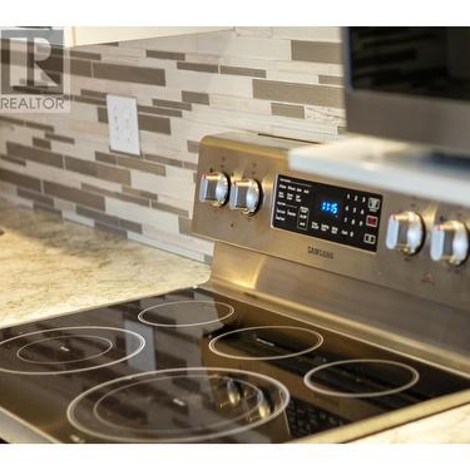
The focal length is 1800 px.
Side to side, the width of the outlet cover plate is about 0.06m.
Taking its longest dimension, the outlet cover plate measures about 0.12m.
The distance from the camera to the cooktop control area near (342, 223) is 3.07m.
